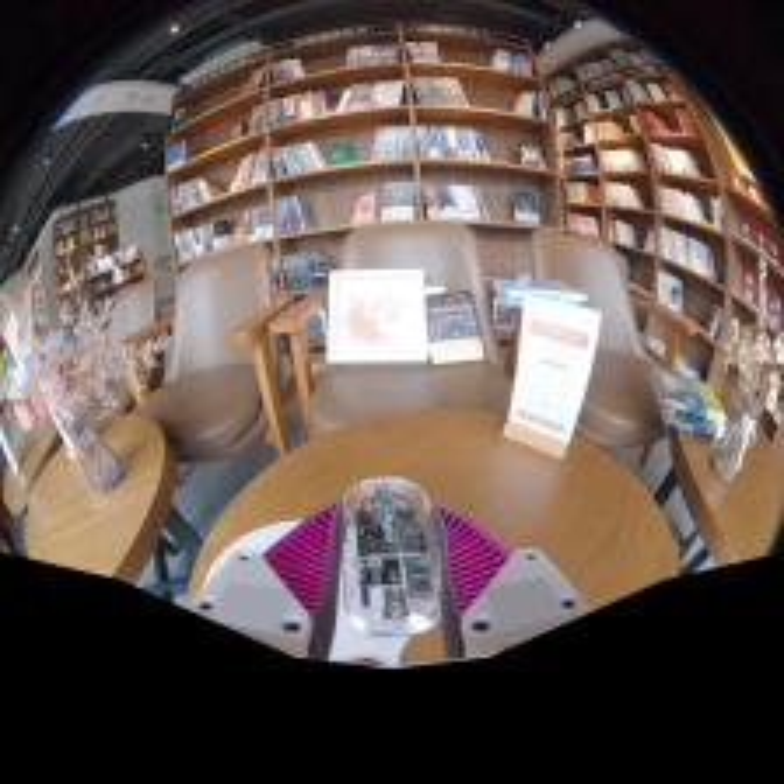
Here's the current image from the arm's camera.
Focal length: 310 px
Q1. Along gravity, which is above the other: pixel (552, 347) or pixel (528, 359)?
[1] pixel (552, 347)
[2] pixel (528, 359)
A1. [1] pixel (552, 347)

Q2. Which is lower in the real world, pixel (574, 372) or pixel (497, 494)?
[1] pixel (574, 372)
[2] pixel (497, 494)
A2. [2] pixel (497, 494)

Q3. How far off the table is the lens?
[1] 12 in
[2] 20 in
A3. [1] 12 in

